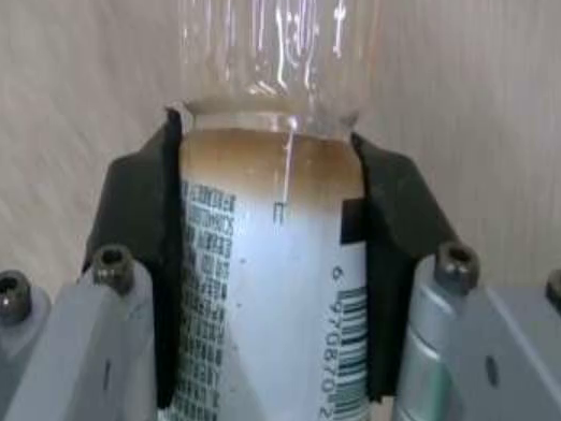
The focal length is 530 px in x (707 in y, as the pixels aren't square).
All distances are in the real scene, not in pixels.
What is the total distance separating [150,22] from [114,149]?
0.06 metres

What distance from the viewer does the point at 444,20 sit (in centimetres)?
27.4

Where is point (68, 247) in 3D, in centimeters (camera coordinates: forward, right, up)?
(29.6, -12.4, -1.6)

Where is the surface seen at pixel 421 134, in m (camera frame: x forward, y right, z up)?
(0.266, 0.068, 0.029)

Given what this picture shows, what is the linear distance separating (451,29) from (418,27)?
0.02m

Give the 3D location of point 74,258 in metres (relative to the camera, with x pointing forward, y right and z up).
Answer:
(0.294, -0.119, -0.021)

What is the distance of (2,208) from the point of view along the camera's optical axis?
310mm

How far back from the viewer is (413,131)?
10.50 inches

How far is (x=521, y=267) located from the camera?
0.813 feet

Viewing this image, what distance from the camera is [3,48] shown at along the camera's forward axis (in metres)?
0.33

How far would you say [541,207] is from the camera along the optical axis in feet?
0.82

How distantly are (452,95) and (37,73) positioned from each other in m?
0.25

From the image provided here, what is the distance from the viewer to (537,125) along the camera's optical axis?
0.26m

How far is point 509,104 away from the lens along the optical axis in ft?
0.86

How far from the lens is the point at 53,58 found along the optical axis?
32.2 cm
